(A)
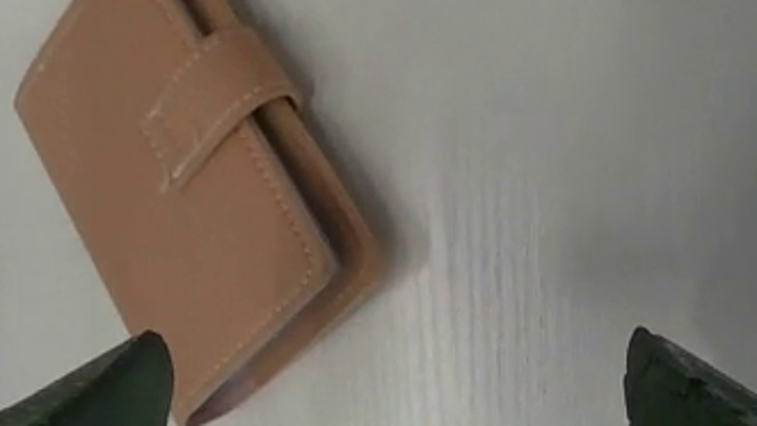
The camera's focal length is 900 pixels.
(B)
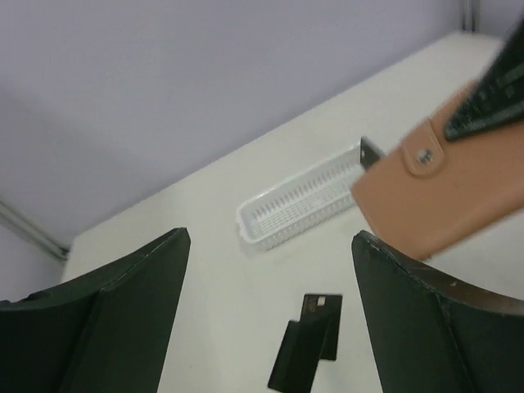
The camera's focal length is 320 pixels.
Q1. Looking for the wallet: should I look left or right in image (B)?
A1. right

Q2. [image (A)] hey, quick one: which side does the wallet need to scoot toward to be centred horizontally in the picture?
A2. right

